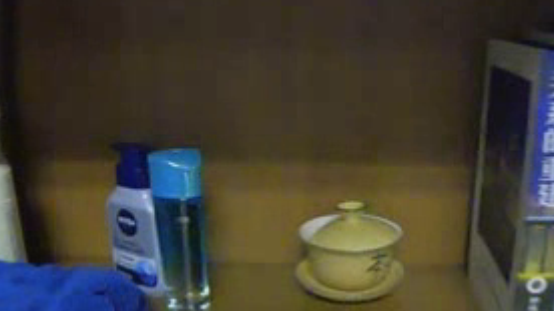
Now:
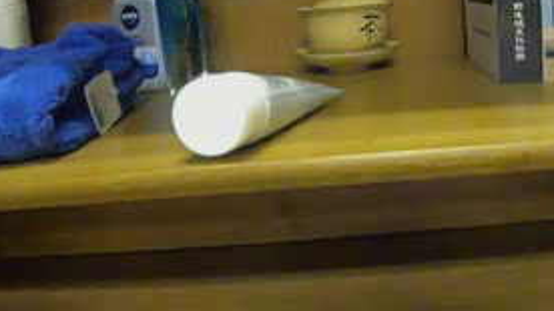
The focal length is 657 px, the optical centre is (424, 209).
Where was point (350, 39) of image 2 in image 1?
[355, 277]
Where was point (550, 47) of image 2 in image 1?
out of view
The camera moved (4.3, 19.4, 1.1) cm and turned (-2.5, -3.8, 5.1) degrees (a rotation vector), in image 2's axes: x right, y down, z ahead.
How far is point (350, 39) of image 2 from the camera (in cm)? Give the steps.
Match in image 1: (355, 277)
Lens distortion: too large to triangulate
Depth ≈ 51.0 cm
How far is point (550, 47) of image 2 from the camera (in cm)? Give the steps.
Match in image 1: out of view, so can't triangulate
Depth ≈ 42.9 cm
